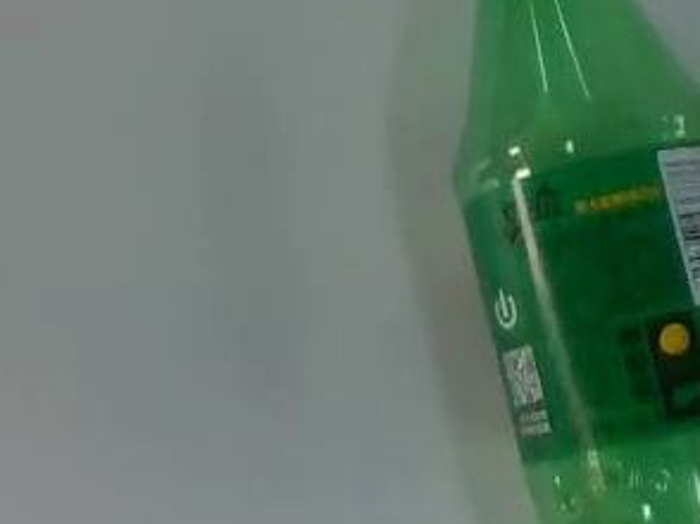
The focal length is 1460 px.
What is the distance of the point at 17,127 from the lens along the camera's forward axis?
356mm

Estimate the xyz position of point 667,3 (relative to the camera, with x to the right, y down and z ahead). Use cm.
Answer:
(8.0, -6.5, 37.7)

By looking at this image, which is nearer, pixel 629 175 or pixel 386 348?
pixel 629 175

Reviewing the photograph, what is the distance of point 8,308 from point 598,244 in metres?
0.14

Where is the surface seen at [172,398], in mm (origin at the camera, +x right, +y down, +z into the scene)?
(-42, 33, 346)

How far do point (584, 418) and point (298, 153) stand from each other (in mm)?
102

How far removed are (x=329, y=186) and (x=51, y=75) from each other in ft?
0.24

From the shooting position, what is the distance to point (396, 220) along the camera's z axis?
1.179ft

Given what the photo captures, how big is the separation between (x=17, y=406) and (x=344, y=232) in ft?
0.29

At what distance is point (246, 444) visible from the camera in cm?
34.6

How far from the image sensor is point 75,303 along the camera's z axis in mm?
348

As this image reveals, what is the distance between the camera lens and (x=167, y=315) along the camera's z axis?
35.0 cm

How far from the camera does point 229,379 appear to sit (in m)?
0.35

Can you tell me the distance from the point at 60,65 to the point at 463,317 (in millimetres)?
117

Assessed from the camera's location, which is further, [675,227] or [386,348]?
[386,348]

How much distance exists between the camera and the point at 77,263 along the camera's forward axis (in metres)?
0.35

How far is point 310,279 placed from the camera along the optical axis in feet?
1.16

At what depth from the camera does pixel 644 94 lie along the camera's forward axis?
31.7cm

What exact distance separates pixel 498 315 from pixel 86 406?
0.10 meters

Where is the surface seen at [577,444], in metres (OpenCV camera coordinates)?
(0.047, 0.038, 0.305)
